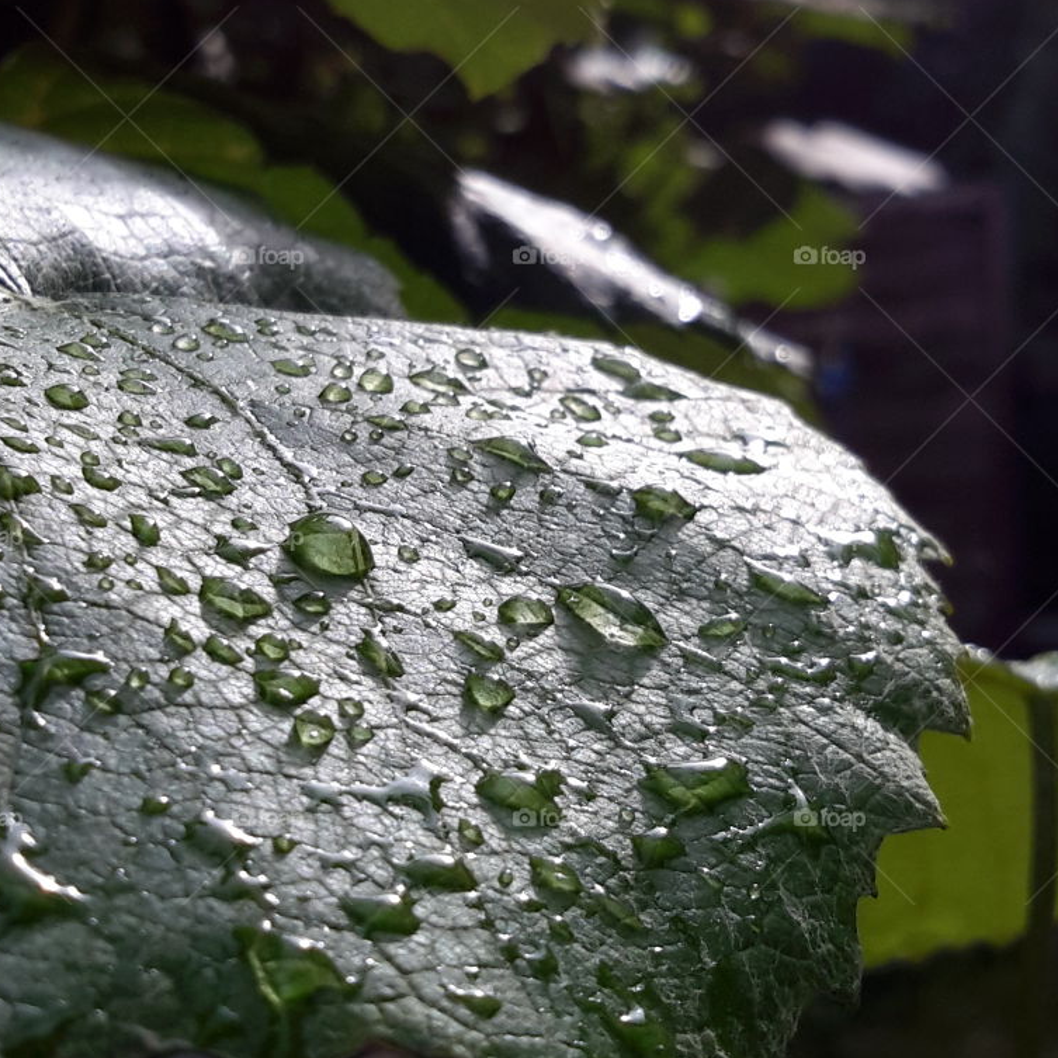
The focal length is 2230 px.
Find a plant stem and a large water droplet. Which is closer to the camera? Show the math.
Plant stem: at (1027, 1027), depth ~ 27.0 cm
Large water droplet: at (613, 616), depth ~ 20.0 cm
Comparison: 20.0 < 27.0
Closer to the camera: large water droplet
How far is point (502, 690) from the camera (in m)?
0.19
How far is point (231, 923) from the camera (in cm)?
17.5
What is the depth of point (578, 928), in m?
0.18
